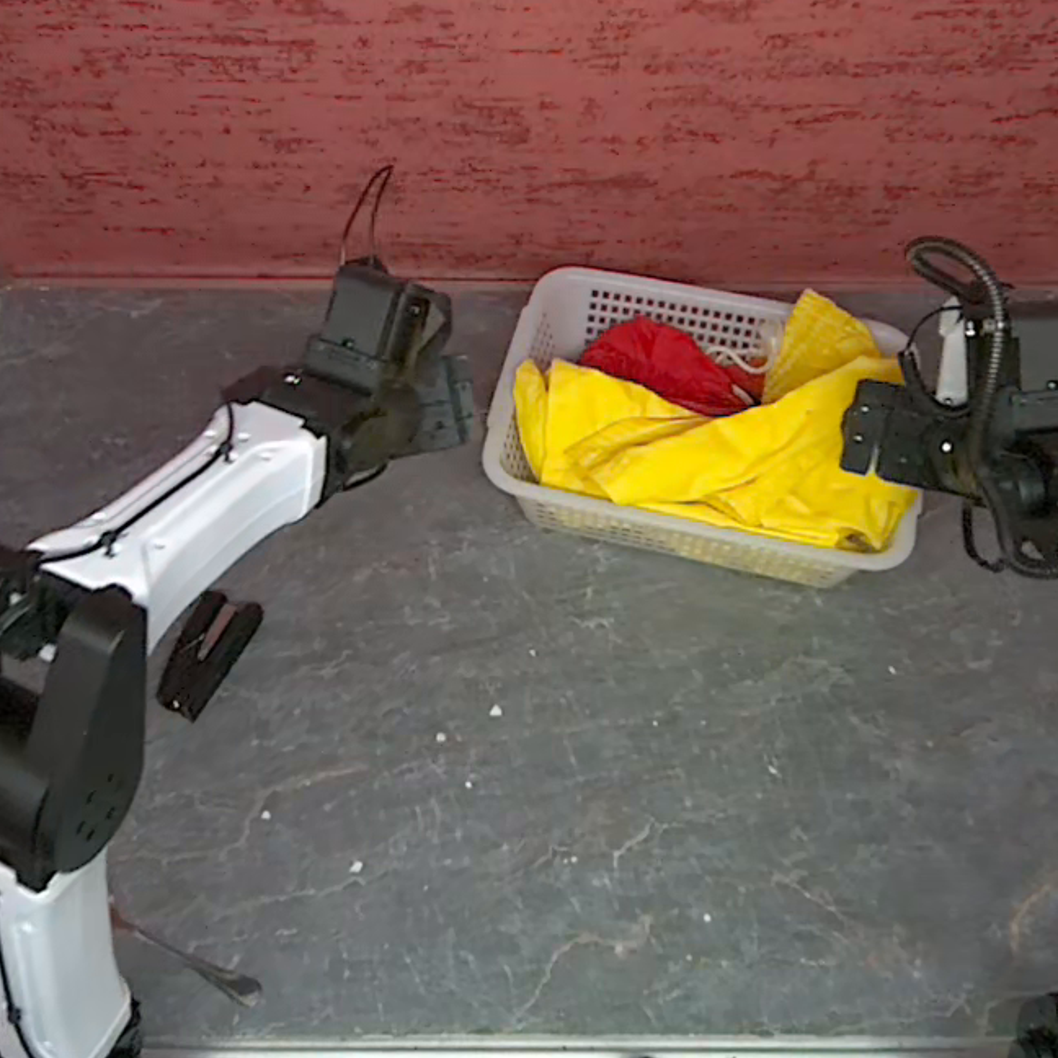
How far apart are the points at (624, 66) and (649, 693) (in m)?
0.55
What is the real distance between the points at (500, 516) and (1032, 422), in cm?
48.8
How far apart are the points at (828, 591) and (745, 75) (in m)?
0.47
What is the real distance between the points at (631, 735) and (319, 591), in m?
0.29
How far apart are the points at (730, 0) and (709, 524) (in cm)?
44.6
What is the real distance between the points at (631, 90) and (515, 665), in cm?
52.7
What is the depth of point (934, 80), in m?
1.08
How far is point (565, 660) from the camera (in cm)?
97.4
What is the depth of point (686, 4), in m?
1.01
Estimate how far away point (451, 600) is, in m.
1.01
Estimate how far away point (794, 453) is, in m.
0.93
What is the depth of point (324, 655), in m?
0.97
